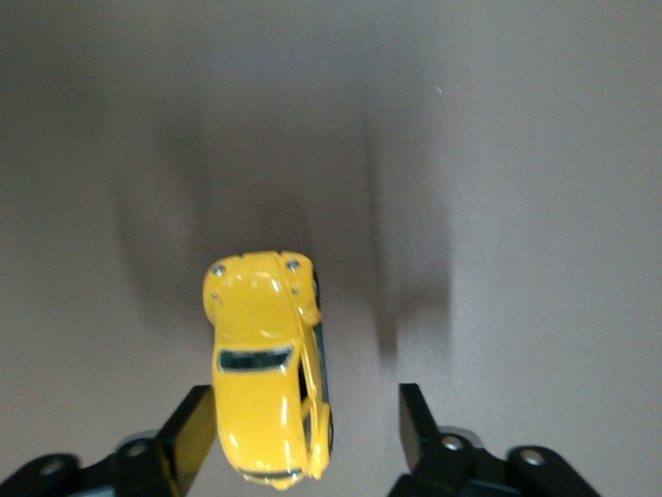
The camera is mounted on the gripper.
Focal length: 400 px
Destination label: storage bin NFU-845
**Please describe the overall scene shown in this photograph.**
A yellow toy car rests on a plain grey surface, with soft shadows falling across it. Two black gripper fingers with visible screws extend into the view from the bottom edge, one on either side.

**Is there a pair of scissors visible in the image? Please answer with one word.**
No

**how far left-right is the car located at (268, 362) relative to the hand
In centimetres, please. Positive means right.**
-1.3

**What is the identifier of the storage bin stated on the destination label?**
NFU-845

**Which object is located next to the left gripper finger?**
The yellow toy car is next to the left gripper finger.

